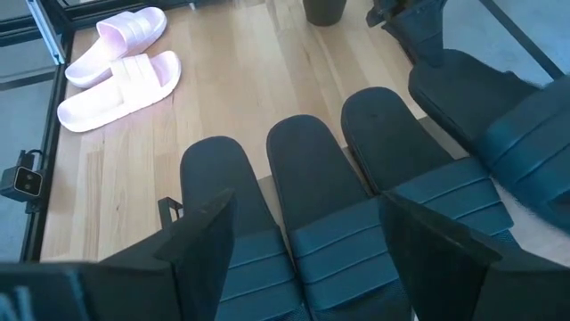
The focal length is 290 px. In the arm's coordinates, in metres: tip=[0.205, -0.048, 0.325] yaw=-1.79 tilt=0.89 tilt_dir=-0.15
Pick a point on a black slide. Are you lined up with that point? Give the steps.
Black slide: pixel (331, 218)
Where the gripper would land if it went straight down: (315, 268)
Offset right in the image ~ 0.015 m
Offset up in the image ~ 0.037 m
Image right, in the arm's axes = (cos(yaw), sin(yaw)) = (cos(-1.79), sin(-1.79)) = (-0.217, -0.976)
Image up, in the arm's axes = (-sin(yaw), cos(yaw)) = (0.976, -0.217)
Move = offset right * image right + offset up * image up = 0.015 * (-0.217, -0.976) + 0.037 * (0.976, -0.217) = (0.033, -0.023) m
Target = tip + move = (0.205, -0.048) + (0.033, -0.023) = (0.238, -0.071) m
Length of the move = sqrt(0.033**2 + (-0.023)**2) = 0.040 m
Lined up (within 0.02 m)? 0.040 >= 0.02, so no
